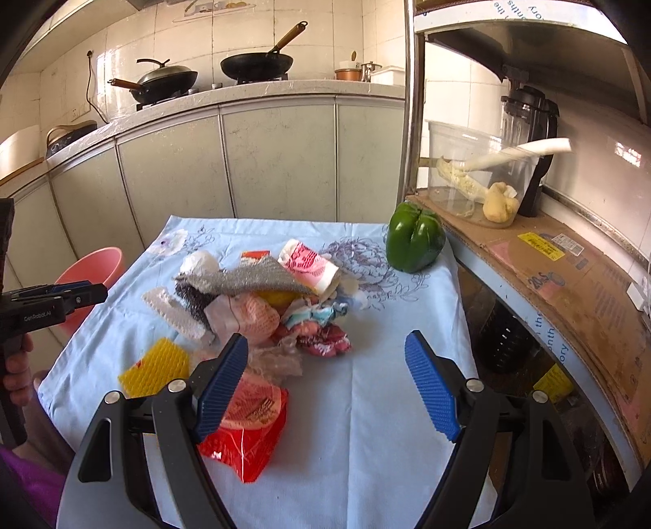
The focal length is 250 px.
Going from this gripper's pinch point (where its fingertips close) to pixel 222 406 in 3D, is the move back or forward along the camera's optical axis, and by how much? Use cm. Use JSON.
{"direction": "back", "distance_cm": 5.2}

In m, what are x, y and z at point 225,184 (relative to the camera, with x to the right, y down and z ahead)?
(-0.348, -0.291, 0.786)

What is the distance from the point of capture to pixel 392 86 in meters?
0.728

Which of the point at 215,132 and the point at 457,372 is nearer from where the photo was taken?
the point at 457,372

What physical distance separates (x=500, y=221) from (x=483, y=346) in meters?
0.400

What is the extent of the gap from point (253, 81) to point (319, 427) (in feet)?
3.666

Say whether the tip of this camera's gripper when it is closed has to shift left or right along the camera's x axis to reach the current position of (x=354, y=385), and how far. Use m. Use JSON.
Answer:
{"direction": "right", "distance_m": 0.024}

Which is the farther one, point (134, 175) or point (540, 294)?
point (134, 175)

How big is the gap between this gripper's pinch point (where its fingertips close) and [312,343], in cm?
9.7

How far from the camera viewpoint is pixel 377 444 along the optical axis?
15.8 cm

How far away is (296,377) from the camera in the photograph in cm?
21.2

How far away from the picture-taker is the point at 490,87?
1.606 ft

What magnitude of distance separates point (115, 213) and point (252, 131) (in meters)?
0.598

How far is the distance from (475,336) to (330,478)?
633mm

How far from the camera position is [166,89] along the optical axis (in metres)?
0.659

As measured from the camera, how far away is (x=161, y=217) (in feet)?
2.485

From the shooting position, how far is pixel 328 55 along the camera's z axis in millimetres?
1021

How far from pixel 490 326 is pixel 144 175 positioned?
1.169 metres

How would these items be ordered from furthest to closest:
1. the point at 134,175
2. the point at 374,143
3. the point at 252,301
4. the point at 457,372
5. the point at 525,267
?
the point at 374,143 > the point at 134,175 > the point at 525,267 > the point at 252,301 > the point at 457,372

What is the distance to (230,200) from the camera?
82.6 centimetres

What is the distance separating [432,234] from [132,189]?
0.927 m

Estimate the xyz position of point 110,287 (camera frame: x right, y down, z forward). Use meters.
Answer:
(-0.365, 0.032, 0.306)

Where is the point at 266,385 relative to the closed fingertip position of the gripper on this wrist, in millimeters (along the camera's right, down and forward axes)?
(-47, 52, 44)

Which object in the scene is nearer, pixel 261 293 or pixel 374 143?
pixel 261 293

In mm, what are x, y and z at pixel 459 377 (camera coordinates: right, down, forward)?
(48, 40, 76)

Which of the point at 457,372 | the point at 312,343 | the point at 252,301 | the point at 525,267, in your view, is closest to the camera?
the point at 457,372

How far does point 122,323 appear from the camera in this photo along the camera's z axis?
0.248 m
